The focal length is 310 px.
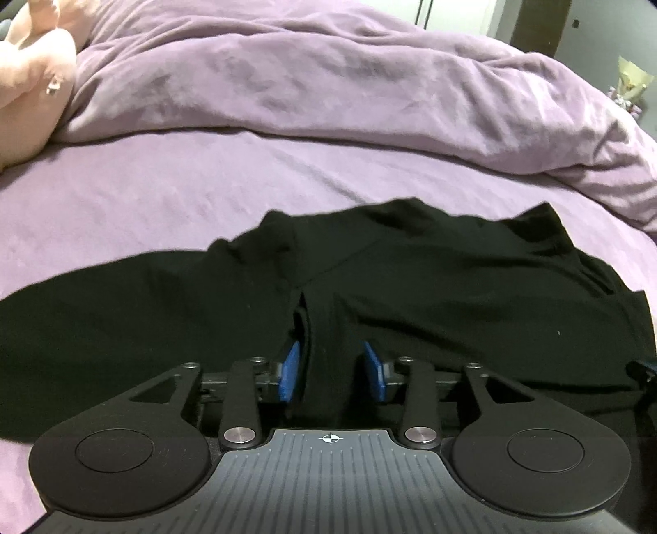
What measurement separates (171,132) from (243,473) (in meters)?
0.415

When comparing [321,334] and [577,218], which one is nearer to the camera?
[321,334]

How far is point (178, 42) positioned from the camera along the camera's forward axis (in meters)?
0.299

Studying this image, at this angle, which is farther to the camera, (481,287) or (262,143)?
(262,143)

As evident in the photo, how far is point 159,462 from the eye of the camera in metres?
0.047

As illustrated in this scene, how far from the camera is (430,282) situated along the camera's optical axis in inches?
8.28

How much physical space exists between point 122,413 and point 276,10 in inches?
27.28

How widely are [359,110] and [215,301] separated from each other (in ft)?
0.934

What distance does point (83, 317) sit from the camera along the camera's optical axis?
15.6 centimetres

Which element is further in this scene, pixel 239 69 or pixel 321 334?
pixel 239 69

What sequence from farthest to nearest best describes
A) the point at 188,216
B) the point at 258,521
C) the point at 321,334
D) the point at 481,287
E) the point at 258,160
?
the point at 258,160 > the point at 188,216 > the point at 481,287 > the point at 321,334 > the point at 258,521

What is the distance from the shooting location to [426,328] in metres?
0.166

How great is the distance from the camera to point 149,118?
0.324m

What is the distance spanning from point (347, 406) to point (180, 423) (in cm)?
9.3

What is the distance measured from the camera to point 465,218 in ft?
0.862

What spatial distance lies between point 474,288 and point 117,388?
0.246 m

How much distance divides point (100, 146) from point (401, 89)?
0.417 meters

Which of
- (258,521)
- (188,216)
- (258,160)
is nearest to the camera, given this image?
(258,521)

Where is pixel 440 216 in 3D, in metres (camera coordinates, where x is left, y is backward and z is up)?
(-0.099, -0.254, 0.048)

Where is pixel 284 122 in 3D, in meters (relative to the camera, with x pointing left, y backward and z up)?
(0.052, -0.340, 0.180)

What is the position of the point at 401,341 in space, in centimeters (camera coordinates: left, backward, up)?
(-4.1, -16.5, -3.9)

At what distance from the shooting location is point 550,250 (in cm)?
24.8

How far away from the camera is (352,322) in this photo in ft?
0.549
